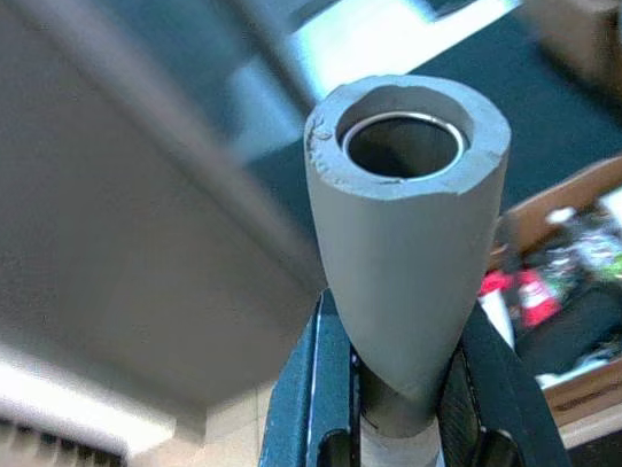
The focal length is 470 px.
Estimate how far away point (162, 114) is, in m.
0.61
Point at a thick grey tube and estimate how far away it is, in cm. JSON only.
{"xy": [404, 241], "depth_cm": 5.9}
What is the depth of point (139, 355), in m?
0.90
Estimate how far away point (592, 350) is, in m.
0.71
